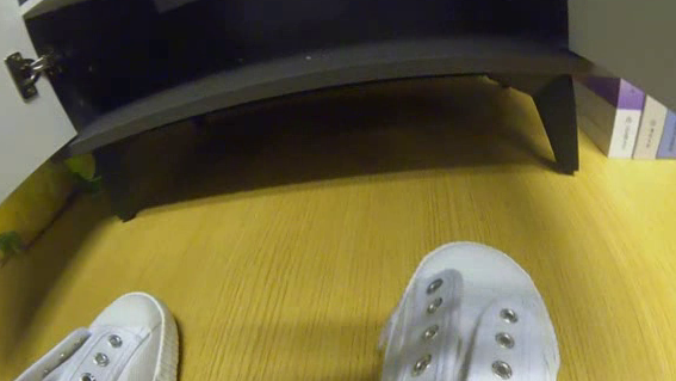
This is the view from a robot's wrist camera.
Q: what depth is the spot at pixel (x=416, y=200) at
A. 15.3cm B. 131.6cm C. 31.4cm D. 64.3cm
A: C.
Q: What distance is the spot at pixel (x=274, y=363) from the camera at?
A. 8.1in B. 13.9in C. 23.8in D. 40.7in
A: A.
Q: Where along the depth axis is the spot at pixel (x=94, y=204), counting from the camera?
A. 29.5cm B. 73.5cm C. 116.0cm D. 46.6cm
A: D.
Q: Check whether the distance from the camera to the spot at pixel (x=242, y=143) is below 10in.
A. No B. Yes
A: A.
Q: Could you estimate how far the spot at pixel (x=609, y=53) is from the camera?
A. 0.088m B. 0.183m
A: B.
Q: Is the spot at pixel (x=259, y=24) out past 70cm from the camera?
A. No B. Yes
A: A.
